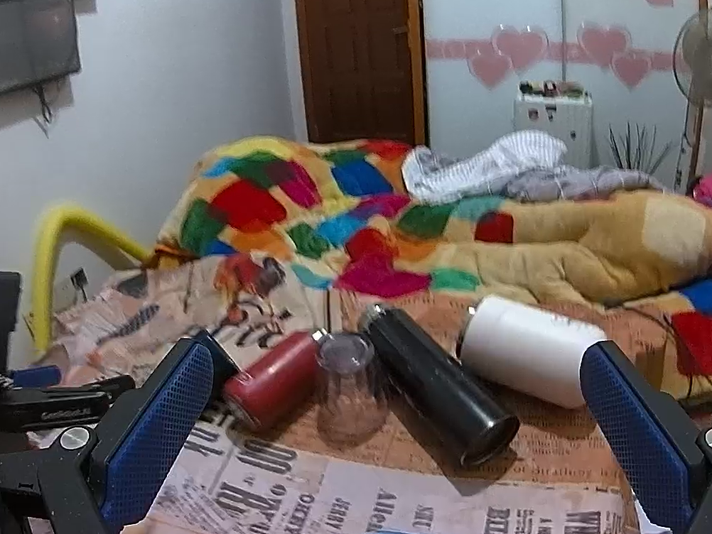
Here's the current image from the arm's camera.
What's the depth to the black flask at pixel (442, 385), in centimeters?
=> Its depth is about 35.5 cm.
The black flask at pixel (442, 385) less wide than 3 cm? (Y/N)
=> N
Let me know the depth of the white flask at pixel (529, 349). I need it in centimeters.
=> Its depth is about 36.8 cm.
